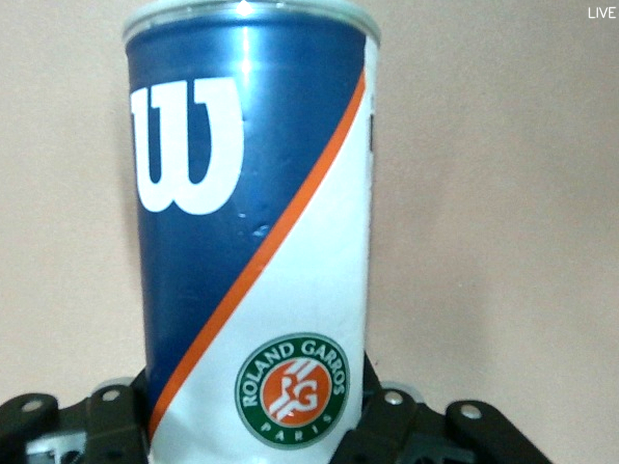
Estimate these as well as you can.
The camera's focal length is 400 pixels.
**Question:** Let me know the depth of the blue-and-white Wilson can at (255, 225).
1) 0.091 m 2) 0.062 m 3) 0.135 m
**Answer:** 1

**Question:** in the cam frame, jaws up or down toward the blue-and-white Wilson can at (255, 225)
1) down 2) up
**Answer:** 2

